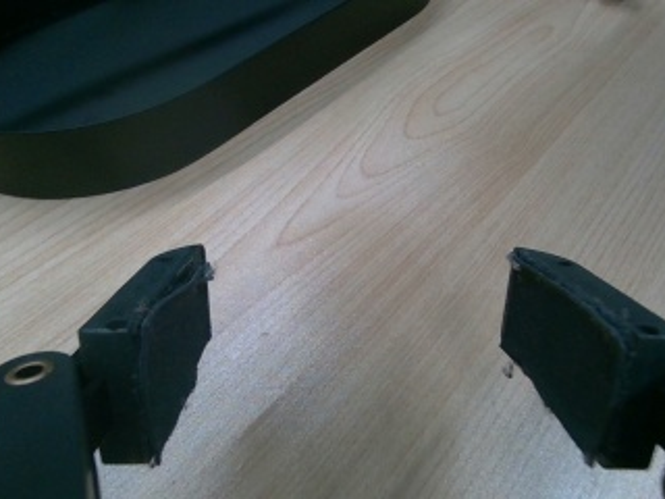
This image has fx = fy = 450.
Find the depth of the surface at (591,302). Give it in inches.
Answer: 2.9in.
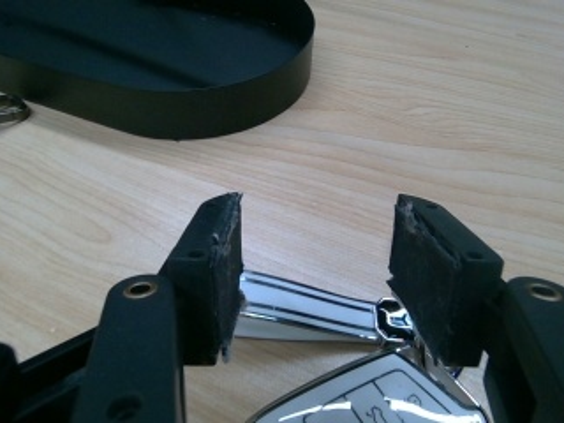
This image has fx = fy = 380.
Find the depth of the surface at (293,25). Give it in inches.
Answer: 10.6in.
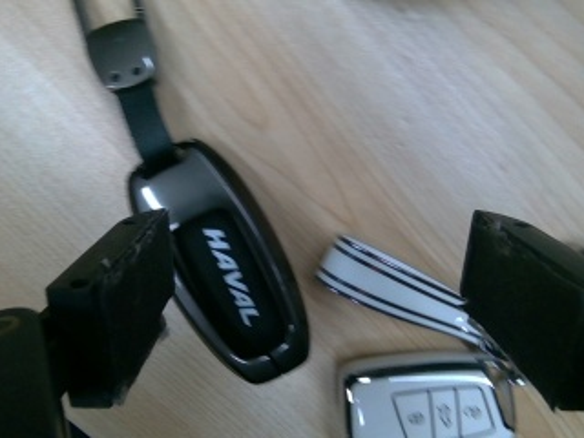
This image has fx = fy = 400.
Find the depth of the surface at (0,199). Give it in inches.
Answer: 5.4in.
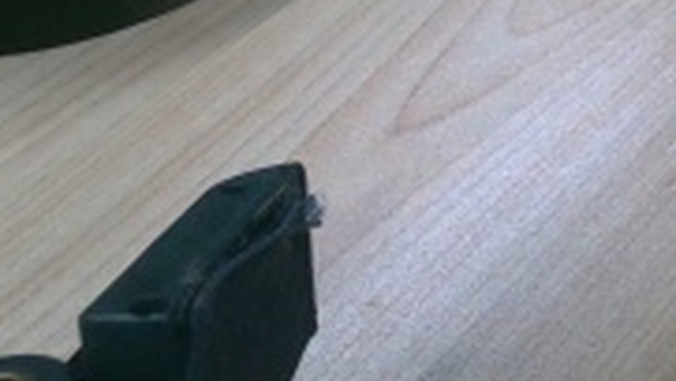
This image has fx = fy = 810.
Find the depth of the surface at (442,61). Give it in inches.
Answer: 6.0in.
